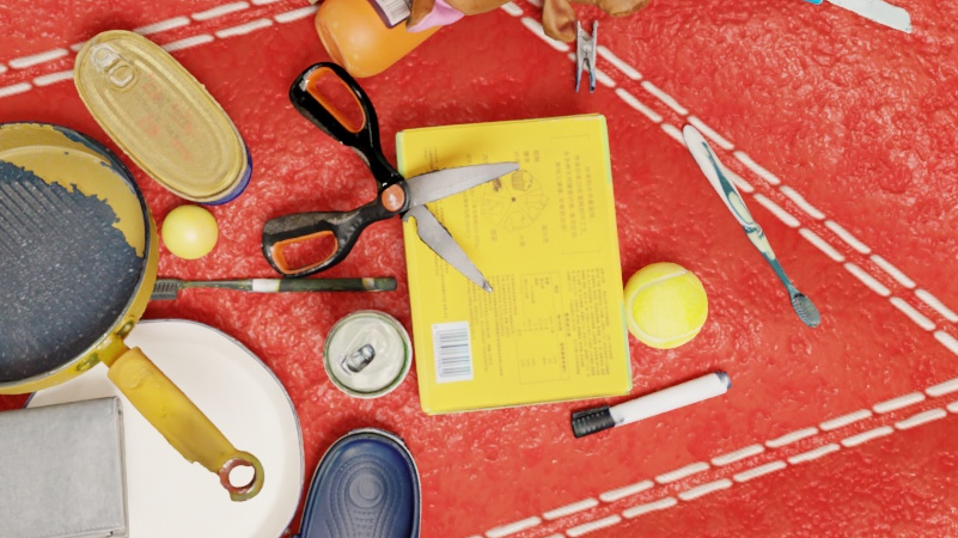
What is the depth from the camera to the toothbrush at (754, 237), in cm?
87.0
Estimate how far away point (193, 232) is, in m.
0.79
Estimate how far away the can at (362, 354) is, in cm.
77.1
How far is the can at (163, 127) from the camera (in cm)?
81.2
